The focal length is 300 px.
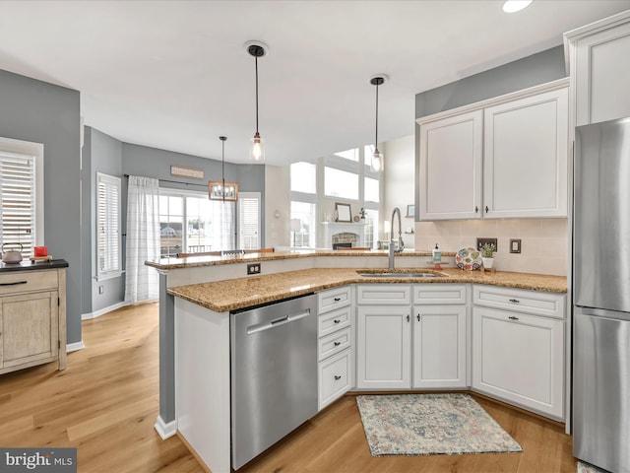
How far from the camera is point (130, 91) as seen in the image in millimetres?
3164

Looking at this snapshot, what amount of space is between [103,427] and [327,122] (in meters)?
3.85

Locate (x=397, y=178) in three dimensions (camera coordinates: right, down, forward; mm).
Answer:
(2923, -2048, 10734)

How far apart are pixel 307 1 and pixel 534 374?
2850 millimetres

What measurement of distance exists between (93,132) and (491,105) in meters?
5.09

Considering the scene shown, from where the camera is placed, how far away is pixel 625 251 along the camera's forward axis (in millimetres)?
1520

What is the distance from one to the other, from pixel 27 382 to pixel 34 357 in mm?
199

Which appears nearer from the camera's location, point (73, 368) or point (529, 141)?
point (529, 141)

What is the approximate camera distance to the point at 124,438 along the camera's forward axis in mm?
1861

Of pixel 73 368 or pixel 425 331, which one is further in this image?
pixel 73 368

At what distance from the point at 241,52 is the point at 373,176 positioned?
8.40 m

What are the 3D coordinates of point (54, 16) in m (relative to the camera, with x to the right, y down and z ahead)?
(-1.77, -1.49, 2.05)

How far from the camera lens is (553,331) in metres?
1.95

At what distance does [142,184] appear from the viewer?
17.5ft

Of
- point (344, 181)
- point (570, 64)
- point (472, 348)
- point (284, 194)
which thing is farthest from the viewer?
point (344, 181)

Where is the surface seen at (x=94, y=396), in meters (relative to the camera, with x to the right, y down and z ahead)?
(-1.70, 1.23, 2.32)

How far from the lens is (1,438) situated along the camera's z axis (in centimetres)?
186

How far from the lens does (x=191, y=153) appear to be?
602 centimetres

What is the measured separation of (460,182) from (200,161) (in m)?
5.30

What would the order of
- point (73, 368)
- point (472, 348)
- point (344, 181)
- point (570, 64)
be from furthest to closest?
point (344, 181) > point (73, 368) > point (472, 348) > point (570, 64)

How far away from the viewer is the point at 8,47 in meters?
2.41

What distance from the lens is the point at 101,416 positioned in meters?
2.07

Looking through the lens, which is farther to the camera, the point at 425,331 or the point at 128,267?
the point at 128,267
